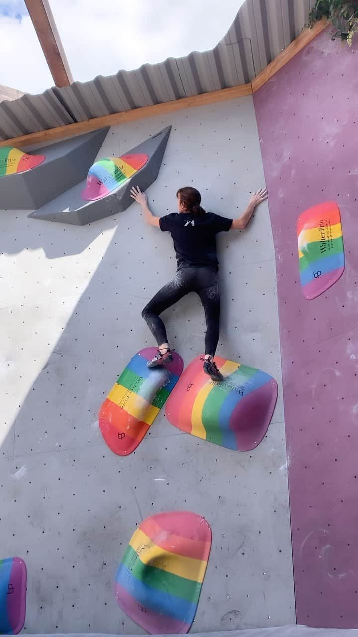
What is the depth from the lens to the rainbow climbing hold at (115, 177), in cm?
315.4
